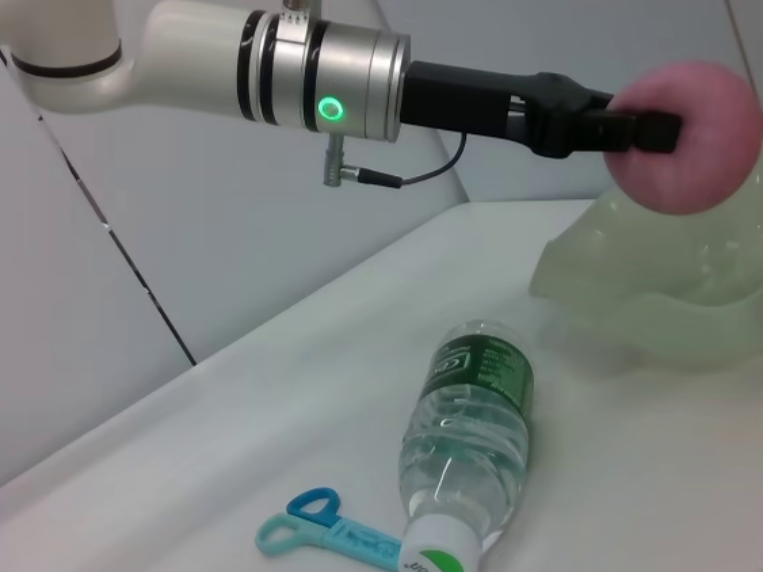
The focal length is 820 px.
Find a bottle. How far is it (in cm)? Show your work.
Position in the image: (465, 452)
Edges: (401, 454), (524, 466)
Span in the image = √((524 - 401)² + (466 - 454)²) = 124 px
Physical span ≈ 5.7 cm
Depth = focal length · physical span / span in the image = 820 · 5.7 / 124 = 37.7 cm
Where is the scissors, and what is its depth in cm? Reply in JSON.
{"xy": [323, 529], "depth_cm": 43.6}
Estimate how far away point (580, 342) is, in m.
0.514
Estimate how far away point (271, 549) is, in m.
0.450
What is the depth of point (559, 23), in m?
0.681
